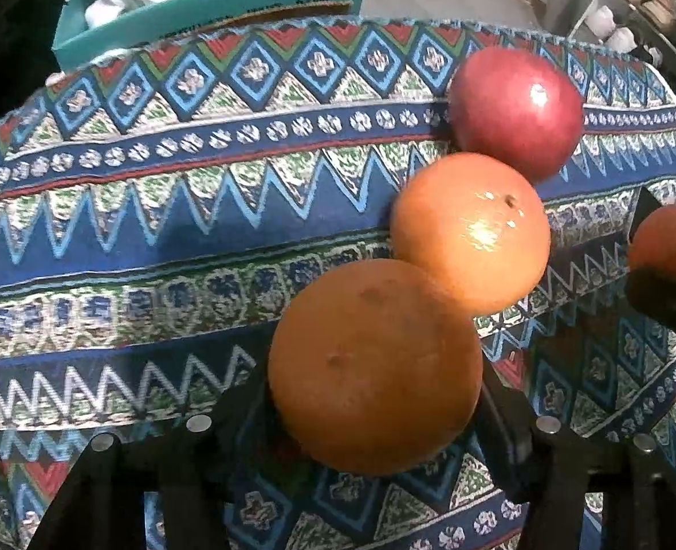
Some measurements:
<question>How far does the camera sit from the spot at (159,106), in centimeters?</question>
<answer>approx. 15.2 cm</answer>
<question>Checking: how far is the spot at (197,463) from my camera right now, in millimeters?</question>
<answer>approx. 65 mm</answer>
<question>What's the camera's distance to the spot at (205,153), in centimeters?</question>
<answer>approx. 15.3 cm</answer>
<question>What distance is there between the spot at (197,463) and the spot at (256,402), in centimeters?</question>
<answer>approx. 2.5 cm</answer>
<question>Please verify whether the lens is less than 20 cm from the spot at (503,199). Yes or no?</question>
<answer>yes</answer>
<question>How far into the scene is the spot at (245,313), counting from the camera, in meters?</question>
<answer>approx. 0.136 m</answer>
